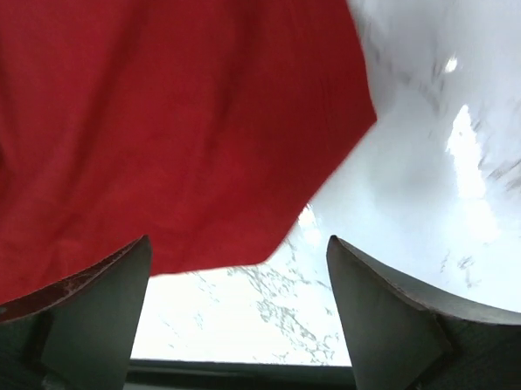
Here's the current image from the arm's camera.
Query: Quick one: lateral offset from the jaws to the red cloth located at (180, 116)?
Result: About 0.032 m left.
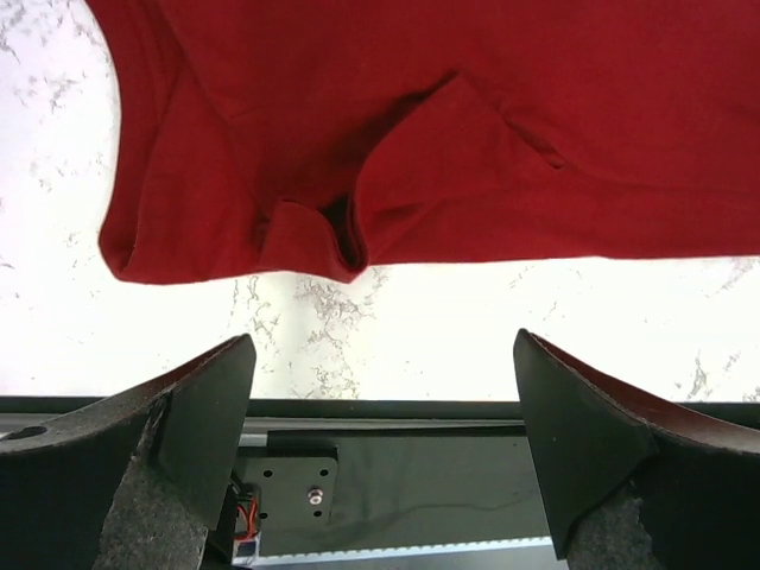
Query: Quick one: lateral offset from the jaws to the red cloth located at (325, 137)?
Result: About 0.031 m left.
